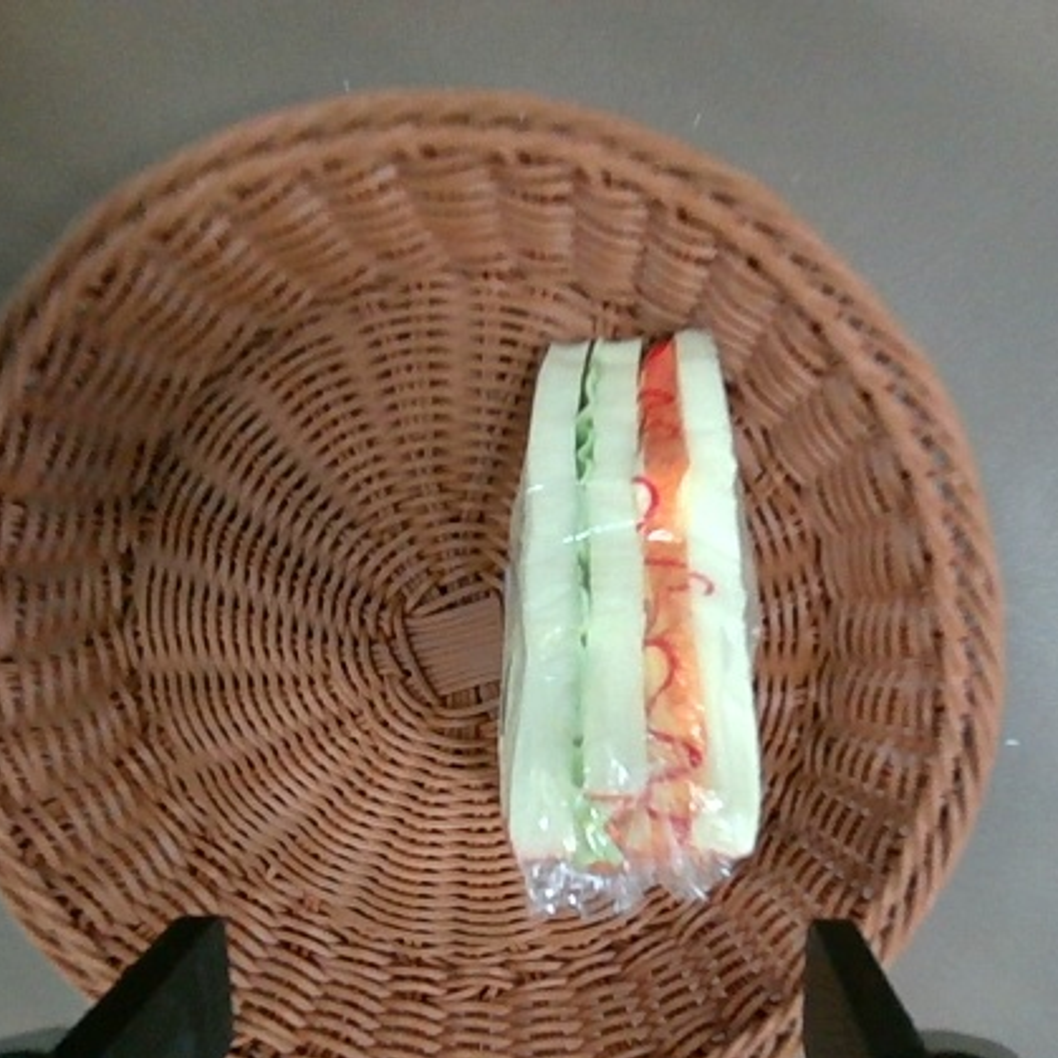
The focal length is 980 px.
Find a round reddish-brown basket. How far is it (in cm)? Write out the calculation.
Position in the image: (213, 556)
Endpoints: (87, 989), (827, 248)
Apparent span = √((827 - 87)² + (989 - 248)²) = 1047 px
Real span ≈ 29.2 cm
Distance from the camera = focal length × real span / apparent span = 980 × 29.2 / 1047 = 27.3 cm
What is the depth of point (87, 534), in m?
0.291
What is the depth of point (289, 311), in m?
0.284
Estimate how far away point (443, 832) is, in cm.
31.3
